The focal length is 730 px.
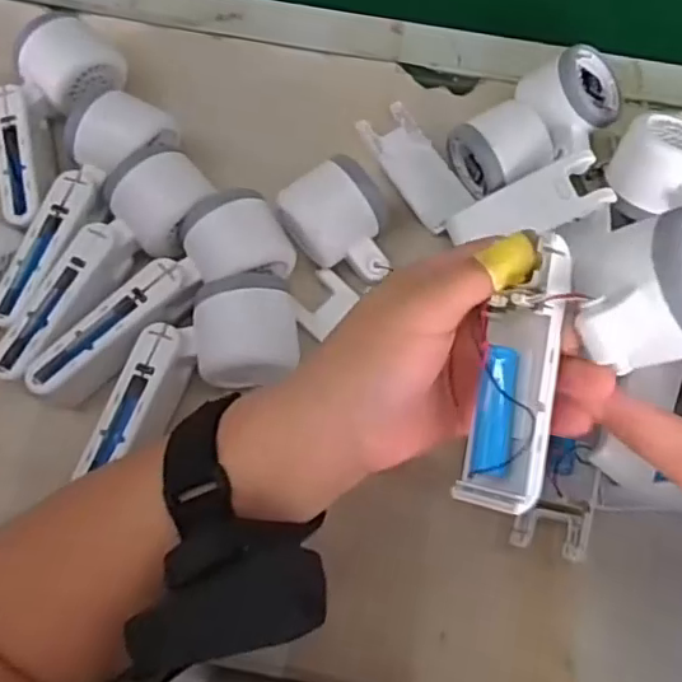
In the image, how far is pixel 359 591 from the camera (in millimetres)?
431

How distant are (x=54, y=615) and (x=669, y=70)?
51.5 cm

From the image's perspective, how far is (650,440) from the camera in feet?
0.981

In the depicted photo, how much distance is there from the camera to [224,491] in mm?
299

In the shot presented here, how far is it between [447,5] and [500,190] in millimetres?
225

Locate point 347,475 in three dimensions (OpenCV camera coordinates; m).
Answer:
(0.005, 0.050, 0.305)

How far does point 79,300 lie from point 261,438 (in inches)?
7.94

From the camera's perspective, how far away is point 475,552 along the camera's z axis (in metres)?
0.424

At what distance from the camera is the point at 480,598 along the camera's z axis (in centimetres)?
42.0

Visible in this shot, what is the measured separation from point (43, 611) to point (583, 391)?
229 mm

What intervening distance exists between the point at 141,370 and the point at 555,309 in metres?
0.249

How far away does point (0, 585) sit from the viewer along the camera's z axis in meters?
0.324

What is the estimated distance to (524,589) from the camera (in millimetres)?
417

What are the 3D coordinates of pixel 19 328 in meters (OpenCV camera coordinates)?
(-0.181, -0.012, 0.444)

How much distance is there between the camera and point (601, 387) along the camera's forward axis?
273 mm

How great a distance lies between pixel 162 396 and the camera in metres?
0.442

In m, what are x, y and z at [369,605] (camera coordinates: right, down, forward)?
(0.019, 0.139, 0.428)

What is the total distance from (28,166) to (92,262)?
0.282 ft
